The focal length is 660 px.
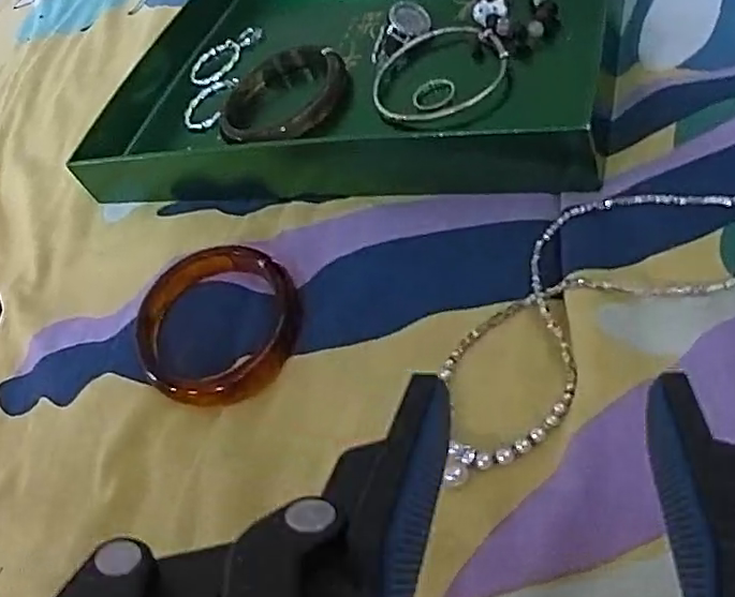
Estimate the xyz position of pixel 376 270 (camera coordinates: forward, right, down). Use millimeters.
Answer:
(258, 3, -11)

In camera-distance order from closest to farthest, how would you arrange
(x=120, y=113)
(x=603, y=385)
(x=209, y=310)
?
(x=603, y=385) < (x=209, y=310) < (x=120, y=113)

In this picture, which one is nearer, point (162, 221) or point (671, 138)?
point (671, 138)

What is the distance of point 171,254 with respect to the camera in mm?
318

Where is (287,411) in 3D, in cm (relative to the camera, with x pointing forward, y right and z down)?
(24.4, -3.1, 4.2)

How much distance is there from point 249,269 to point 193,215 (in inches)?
2.44

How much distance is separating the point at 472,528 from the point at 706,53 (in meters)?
0.209

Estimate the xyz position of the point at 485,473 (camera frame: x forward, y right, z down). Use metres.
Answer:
(0.195, 0.034, 0.054)

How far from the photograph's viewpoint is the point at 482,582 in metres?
0.176

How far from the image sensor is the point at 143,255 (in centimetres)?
32.9

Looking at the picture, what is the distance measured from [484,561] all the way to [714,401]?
8.1 cm

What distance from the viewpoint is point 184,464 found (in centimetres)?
25.0

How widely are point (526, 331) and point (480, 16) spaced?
181 mm

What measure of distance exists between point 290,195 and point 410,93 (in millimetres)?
77

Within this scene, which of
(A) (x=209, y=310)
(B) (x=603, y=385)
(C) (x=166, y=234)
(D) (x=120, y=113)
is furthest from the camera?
(D) (x=120, y=113)

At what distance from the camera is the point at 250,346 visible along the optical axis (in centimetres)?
26.7

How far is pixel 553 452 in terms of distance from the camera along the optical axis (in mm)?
188

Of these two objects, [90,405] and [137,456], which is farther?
[90,405]

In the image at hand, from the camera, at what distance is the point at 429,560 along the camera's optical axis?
18.8cm

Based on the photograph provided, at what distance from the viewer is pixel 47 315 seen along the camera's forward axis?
0.346 meters

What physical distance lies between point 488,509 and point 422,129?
17.5 cm

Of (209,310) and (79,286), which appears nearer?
(209,310)

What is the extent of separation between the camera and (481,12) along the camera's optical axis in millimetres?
312
